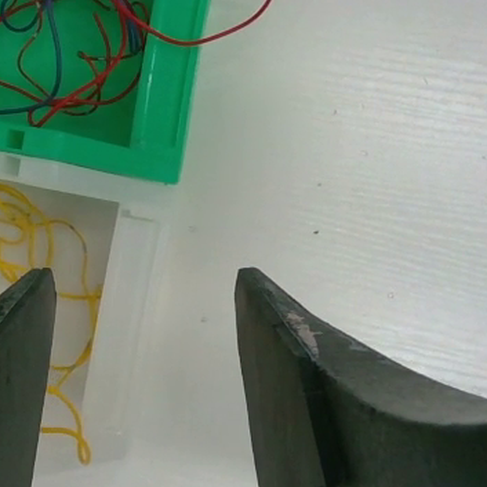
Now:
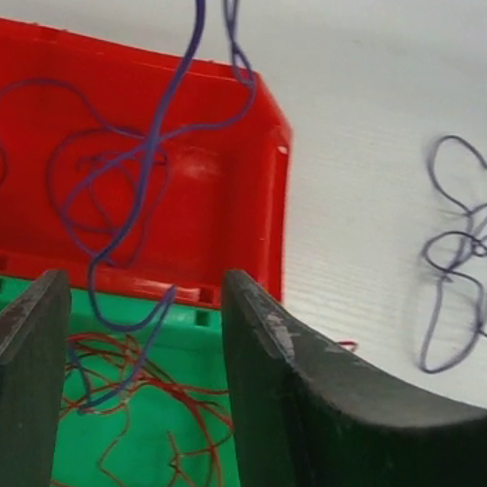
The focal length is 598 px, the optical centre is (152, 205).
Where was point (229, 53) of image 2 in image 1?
out of view
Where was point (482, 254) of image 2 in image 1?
out of view
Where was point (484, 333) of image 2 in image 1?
out of view
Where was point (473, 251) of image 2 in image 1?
out of view
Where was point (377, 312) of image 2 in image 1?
out of view
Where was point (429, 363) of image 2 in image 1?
out of view
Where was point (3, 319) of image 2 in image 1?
on the gripper
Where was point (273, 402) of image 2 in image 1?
on the gripper
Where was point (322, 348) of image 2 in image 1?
on the gripper
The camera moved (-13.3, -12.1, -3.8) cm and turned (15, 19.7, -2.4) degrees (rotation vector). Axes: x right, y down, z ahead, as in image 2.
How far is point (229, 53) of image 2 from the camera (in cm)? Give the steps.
Match in image 1: out of view, so can't triangulate
Depth ≈ 39.1 cm
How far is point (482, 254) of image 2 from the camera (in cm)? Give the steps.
Match in image 1: out of view, so can't triangulate
Depth ≈ 38.7 cm
